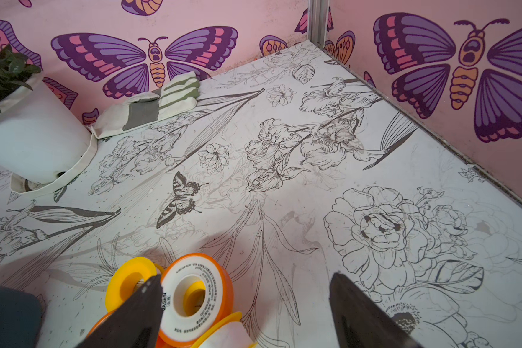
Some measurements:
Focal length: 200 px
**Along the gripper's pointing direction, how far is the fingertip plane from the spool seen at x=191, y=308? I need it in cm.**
Roughly 6.4 cm ahead of the tips.

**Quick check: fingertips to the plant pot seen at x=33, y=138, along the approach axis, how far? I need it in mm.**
Approximately 246 mm.

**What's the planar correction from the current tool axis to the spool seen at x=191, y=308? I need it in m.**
In the tool frame, pointing the fingers straight at the spool seen at x=191, y=308 calls for a shift of 0.059 m to the left and 0.121 m down.

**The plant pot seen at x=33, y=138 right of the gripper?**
no

